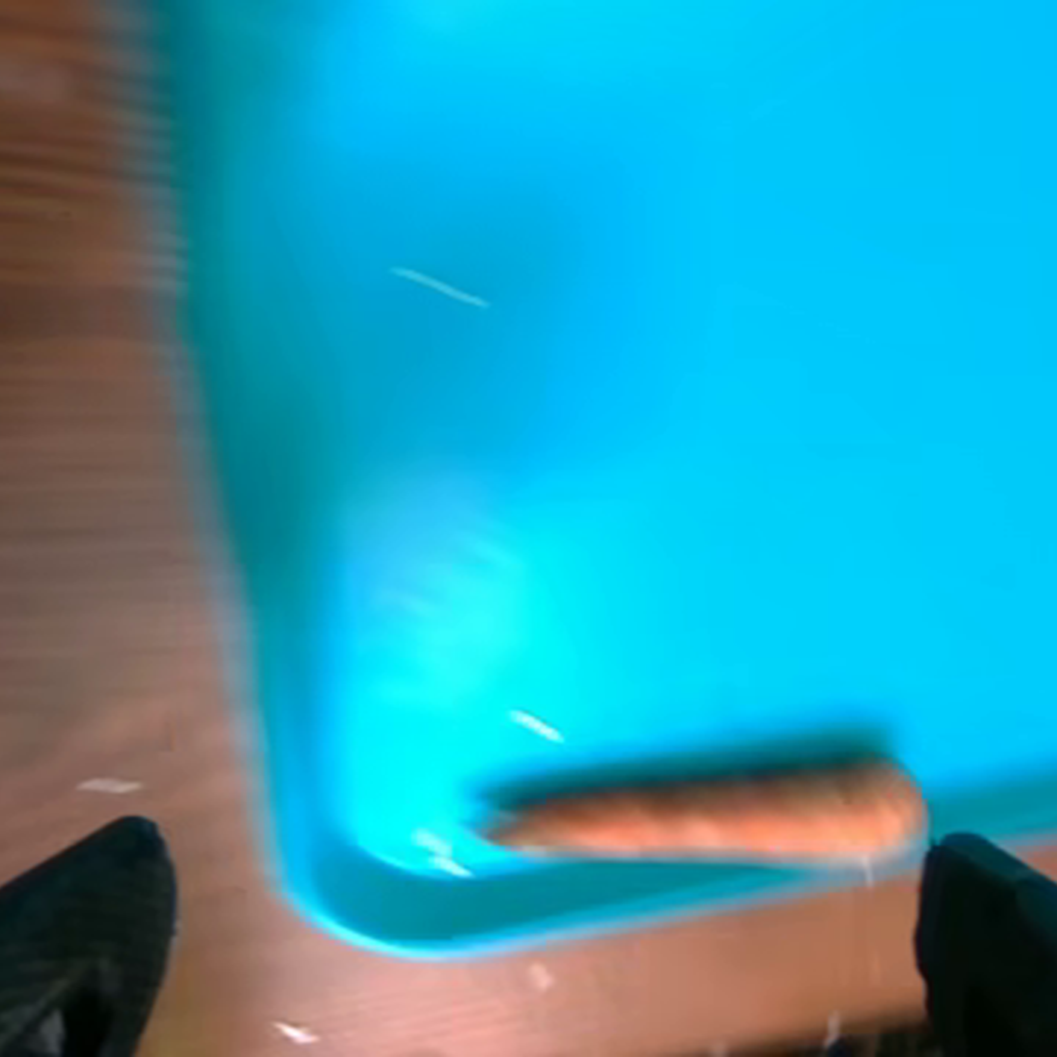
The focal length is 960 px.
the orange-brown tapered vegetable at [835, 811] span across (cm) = 2.0
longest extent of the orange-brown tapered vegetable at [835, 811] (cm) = 11.0
